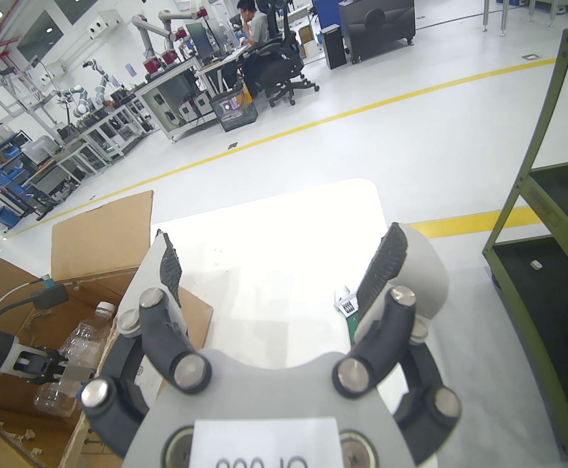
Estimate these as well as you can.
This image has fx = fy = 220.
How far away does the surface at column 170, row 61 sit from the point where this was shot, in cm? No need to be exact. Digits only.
294
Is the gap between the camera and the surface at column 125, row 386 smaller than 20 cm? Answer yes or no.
Yes
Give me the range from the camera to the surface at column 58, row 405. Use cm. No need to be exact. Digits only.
29
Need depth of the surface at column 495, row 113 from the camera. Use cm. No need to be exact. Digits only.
128
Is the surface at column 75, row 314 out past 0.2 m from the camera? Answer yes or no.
Yes
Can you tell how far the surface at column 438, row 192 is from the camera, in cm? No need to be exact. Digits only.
111
